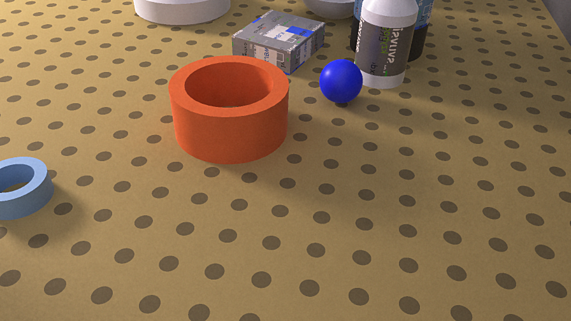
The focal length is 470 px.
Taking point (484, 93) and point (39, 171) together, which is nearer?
point (39, 171)

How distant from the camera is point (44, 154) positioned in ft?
1.30

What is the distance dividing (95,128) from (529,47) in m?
0.51

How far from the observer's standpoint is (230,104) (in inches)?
18.16

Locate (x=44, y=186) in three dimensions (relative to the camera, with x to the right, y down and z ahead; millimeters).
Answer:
(-178, 19, 348)

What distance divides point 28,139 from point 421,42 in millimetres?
420

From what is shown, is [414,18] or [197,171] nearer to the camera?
[197,171]

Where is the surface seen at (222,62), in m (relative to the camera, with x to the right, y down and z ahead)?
(-0.058, -0.090, 0.431)

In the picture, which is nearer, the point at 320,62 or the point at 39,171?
the point at 39,171

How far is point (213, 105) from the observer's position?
0.46 m

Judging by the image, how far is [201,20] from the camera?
60.0cm

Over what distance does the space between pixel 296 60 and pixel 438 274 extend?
28.6 cm

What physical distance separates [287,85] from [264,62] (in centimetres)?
4.7

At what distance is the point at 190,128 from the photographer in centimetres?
38.0

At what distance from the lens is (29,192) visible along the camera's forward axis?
33.5 centimetres

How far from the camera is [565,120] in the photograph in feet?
1.51

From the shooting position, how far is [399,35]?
18.02 inches
